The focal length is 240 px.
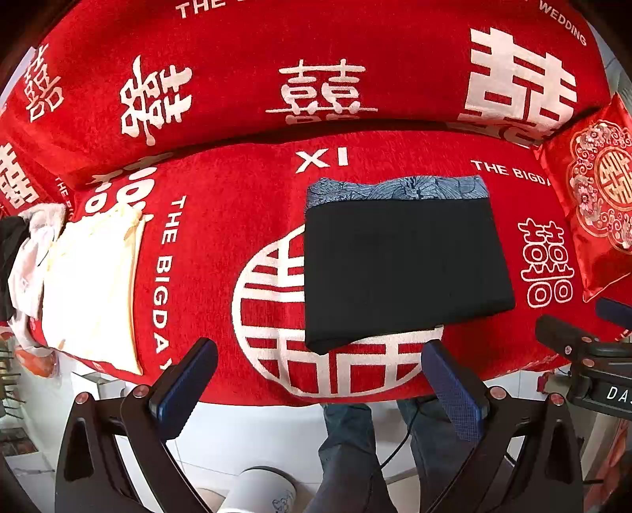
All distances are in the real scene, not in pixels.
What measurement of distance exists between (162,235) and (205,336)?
0.675ft

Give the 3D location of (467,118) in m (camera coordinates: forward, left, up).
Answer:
(0.358, -0.304, 0.306)

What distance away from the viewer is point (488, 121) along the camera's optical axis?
354 mm

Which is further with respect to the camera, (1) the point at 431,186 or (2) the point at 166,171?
(2) the point at 166,171

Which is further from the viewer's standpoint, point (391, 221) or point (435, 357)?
point (391, 221)

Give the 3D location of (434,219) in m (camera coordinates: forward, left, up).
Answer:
(0.275, -0.145, 0.062)

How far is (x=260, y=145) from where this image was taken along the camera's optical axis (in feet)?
1.44

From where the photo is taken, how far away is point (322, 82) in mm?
329

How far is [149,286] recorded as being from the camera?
354 mm

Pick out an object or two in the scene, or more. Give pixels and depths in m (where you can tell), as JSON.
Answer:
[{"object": "blue patterned waistband strip", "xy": [395, 190], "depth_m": 0.286}, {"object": "black pants", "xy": [403, 268], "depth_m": 0.267}, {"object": "cream folded garment", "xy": [91, 284]}, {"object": "red sofa seat", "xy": [221, 221], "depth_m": 0.386}]

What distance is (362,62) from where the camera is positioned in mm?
296

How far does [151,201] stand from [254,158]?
23.8 centimetres

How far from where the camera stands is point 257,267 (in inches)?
14.55

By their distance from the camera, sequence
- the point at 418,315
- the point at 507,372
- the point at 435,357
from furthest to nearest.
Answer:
1. the point at 507,372
2. the point at 418,315
3. the point at 435,357

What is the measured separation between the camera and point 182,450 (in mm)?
700

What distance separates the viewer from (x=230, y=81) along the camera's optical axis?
315 mm

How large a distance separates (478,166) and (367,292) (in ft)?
1.19

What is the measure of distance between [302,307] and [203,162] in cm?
35.7
